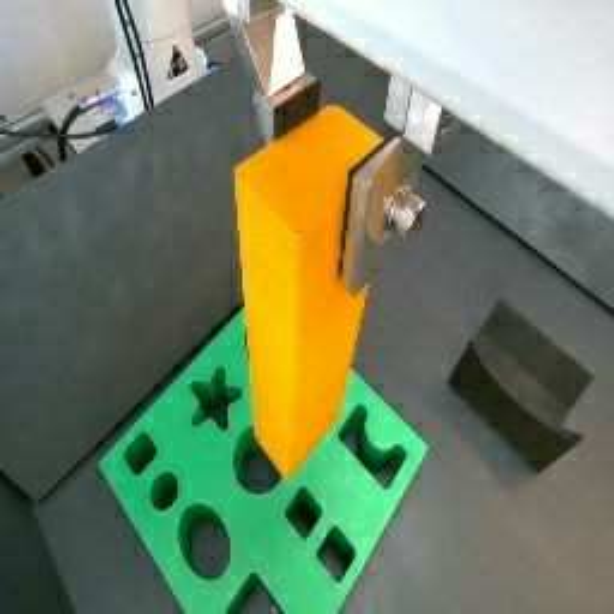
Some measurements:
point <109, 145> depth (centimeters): 39.6
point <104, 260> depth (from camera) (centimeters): 40.2
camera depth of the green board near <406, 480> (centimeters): 35.6
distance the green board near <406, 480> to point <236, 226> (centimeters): 30.5
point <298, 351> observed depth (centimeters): 15.7
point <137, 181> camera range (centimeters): 41.6
